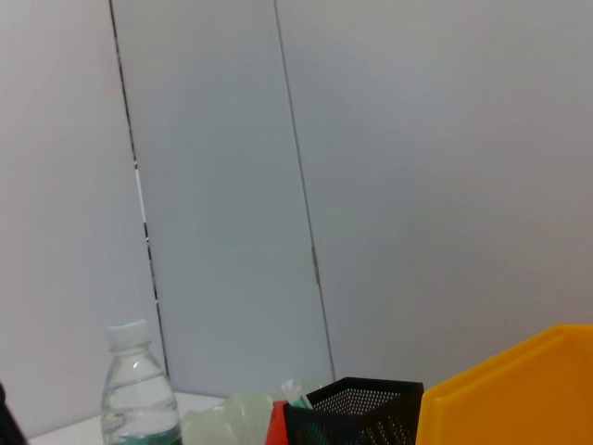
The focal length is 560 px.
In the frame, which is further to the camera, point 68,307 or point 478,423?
point 68,307

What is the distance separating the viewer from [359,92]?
0.633m

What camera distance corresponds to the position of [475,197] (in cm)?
54.5

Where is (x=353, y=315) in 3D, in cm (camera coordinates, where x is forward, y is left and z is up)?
(67.0, -6.1, -11.0)

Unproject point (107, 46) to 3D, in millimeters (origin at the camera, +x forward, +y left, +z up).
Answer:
(988, 340, 309)

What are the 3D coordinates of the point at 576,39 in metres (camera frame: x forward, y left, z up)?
(0.471, -0.228, 0.153)

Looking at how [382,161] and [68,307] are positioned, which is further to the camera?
[68,307]

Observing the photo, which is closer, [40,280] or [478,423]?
[478,423]

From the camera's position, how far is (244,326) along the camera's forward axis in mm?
822

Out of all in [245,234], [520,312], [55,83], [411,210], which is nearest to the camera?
[520,312]

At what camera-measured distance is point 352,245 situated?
0.661 meters

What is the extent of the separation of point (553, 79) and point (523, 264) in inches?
6.52

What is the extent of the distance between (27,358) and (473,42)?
2.436 feet

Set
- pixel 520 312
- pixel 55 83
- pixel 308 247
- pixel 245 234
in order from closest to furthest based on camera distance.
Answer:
pixel 520 312, pixel 308 247, pixel 245 234, pixel 55 83

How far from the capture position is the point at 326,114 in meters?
0.670

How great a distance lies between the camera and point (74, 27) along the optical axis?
951 mm

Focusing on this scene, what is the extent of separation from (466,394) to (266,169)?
476 millimetres

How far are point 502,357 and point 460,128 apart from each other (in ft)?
0.811

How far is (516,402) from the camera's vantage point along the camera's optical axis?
374mm

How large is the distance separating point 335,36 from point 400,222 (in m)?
0.229

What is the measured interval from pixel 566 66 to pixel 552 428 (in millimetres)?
292

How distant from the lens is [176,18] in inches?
34.27

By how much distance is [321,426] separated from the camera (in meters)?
0.365
